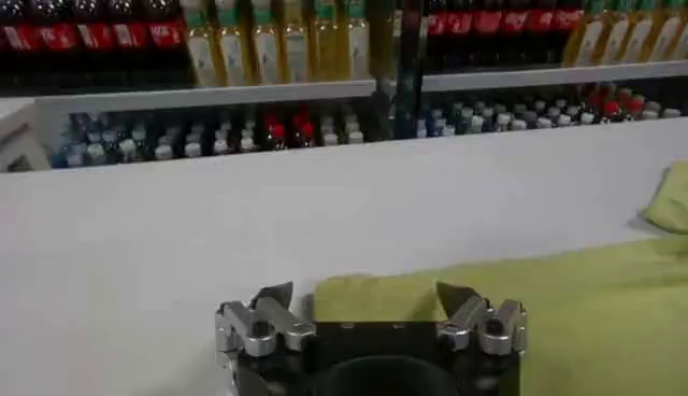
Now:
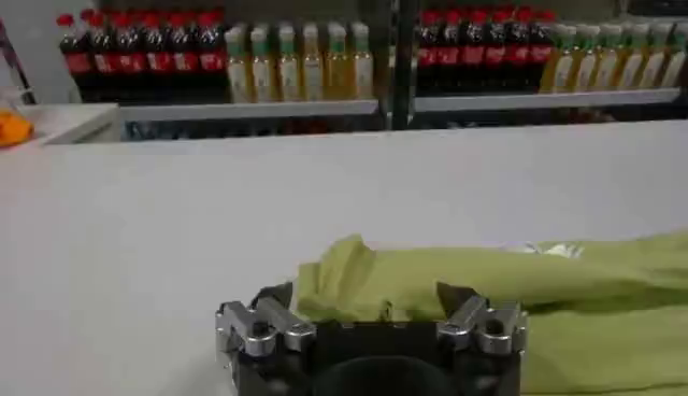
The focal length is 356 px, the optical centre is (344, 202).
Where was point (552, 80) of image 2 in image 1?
[577, 50]
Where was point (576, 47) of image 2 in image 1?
[607, 11]
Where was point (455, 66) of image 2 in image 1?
[467, 35]
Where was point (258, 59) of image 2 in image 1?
[226, 31]
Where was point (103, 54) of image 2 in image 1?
[15, 25]
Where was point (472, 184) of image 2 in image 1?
[575, 241]
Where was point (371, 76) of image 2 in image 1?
[367, 50]
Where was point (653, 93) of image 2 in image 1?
[685, 63]
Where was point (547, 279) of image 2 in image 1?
out of view
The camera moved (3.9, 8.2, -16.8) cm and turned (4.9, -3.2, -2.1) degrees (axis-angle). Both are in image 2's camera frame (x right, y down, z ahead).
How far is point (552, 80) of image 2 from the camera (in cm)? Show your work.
Match in image 1: (577, 50)
Lens distortion: small
Without the rotation = (577, 50) rotated by (-4.9, 3.2, 2.1) degrees = (603, 89)
Parallax in x = 603 - 552 = 51 px
Pixels from centre = 603 - 344 = 259 px
Depth = (focal length * move right - pixels from centre * move ahead) / parallax = (356 * 3.9 - 259 * (-16.8)) / 51 = (1388.4 - (-4351.2)) / 51 = 5739.6 / 51 = 112.5 cm
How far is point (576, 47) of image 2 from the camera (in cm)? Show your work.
Match in image 1: (607, 11)
Lens distortion: small
Without the rotation = (607, 11) rotated by (-4.9, 3.2, 2.1) degrees = (634, 51)
Parallax in x = 634 - 576 = 58 px
Pixels from centre = 634 - 344 = 290 px
Depth = (focal length * move right - pixels from centre * move ahead) / parallax = (356 * 3.9 - 290 * (-16.8)) / 58 = (1388.4 - (-4872)) / 58 = 6260.4 / 58 = 107.9 cm
